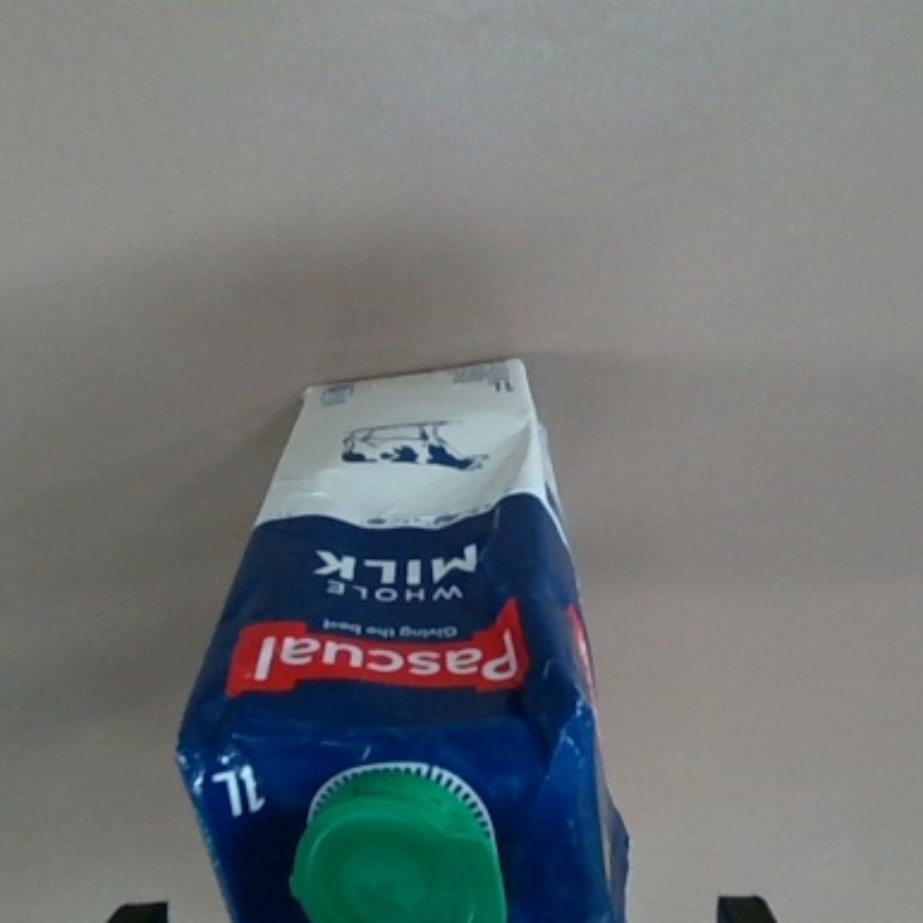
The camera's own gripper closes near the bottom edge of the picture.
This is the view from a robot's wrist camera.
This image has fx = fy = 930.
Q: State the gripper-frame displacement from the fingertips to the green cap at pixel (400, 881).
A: Left 0.6 cm, up 1.4 cm and back 1.6 cm
